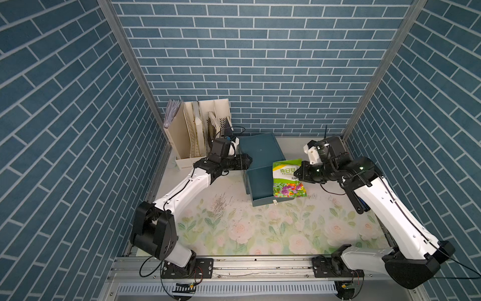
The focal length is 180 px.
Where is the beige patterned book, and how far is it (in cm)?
(214, 126), 98.6 cm
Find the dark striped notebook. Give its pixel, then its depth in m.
(224, 122), 1.175 m
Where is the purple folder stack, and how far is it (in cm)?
(172, 107), 95.1 cm
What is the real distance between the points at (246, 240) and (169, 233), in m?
0.47
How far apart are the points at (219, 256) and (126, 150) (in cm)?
63.2
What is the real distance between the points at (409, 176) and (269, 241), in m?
0.65
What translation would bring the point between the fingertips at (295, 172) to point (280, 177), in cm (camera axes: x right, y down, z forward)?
-5.9, 2.0, 0.3
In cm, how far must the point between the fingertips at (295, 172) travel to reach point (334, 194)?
17.4
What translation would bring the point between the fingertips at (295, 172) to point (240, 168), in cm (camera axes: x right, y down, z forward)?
-21.3, -1.3, 3.3
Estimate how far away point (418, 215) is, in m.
0.73
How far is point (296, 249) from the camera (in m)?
0.81
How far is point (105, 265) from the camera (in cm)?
72.6
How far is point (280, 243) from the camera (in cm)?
82.3
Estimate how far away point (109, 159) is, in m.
0.74
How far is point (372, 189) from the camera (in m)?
0.43
